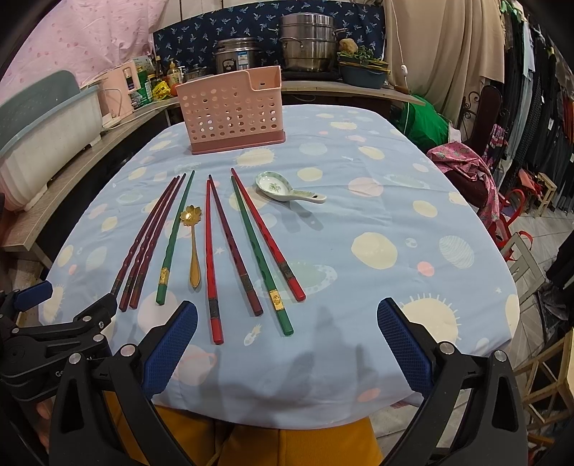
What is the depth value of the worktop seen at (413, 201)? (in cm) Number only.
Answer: 25.6
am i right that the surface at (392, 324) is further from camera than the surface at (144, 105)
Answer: nope
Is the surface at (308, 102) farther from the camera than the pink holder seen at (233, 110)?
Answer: yep
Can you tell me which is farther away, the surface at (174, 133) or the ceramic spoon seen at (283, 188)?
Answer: surface at (174, 133)
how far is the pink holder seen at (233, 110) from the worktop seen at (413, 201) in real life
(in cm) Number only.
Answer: 31.8
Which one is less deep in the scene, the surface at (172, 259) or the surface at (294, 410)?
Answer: surface at (294, 410)
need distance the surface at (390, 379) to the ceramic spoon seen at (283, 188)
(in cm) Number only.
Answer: 24.2
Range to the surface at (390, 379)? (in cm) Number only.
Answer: 12.9
